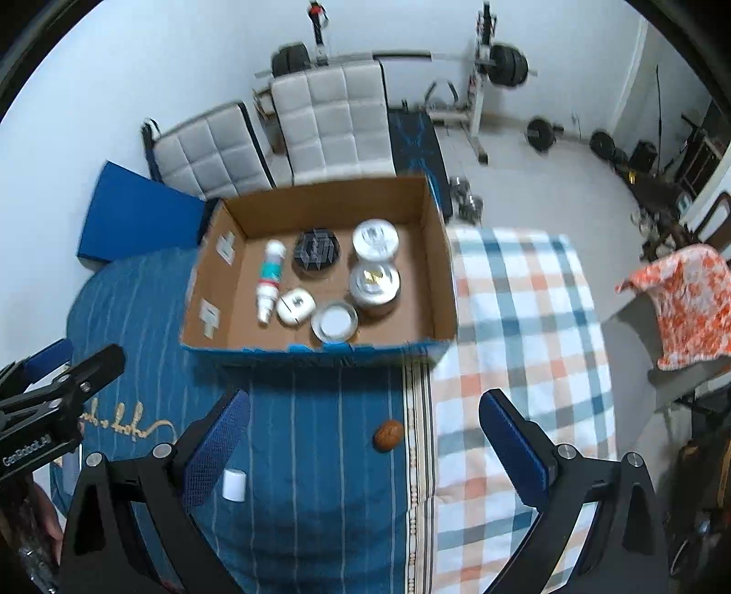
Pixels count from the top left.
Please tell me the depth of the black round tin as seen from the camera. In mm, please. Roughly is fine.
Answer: around 429 millimetres
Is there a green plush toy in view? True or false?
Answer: false
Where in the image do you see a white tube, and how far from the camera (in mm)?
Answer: [270, 281], 415 millimetres
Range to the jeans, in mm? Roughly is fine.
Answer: not in the image
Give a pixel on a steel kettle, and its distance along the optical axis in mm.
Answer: not in frame
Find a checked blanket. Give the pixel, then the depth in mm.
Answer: [516, 329], 376 millimetres
